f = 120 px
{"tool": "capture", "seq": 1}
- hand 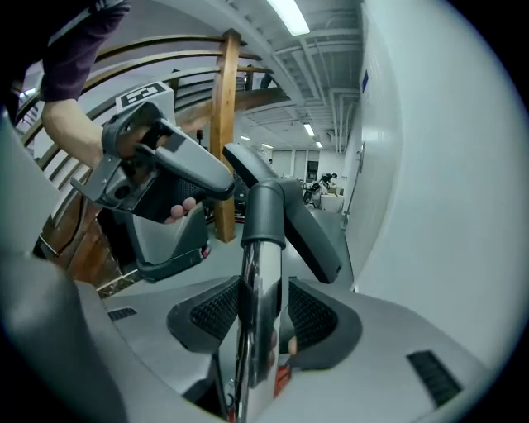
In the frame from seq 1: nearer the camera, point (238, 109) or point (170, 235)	point (170, 235)
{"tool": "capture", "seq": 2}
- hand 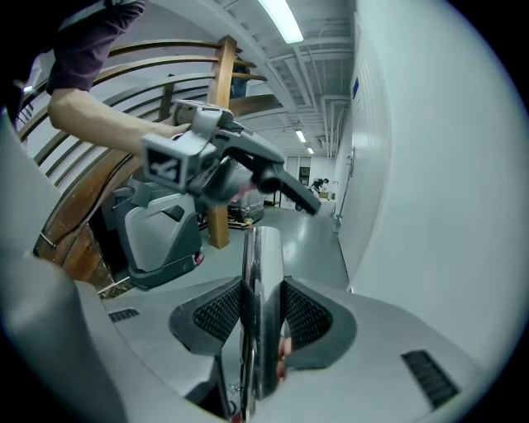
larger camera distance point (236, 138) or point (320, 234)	point (320, 234)
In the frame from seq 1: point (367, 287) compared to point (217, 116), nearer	point (367, 287)
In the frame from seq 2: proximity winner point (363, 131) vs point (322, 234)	point (363, 131)
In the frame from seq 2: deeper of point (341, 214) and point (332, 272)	point (341, 214)
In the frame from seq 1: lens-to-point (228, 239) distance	1.33 metres
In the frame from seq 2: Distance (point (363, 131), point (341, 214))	1.33 metres
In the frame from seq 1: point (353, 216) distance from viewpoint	1.27 metres
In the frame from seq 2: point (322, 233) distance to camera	1.83 metres
